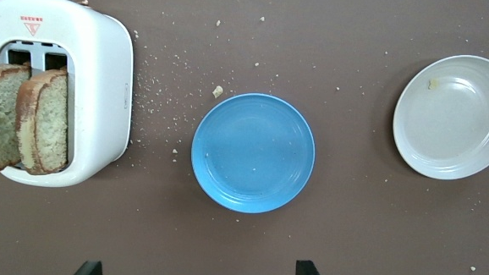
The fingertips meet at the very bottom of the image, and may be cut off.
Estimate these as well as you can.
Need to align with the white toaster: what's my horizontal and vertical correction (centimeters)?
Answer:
Jog 17.6 centimeters to the left and 16.7 centimeters up.
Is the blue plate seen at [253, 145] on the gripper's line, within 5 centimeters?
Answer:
nope
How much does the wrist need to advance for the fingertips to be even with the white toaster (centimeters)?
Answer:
20.8 centimeters ahead.
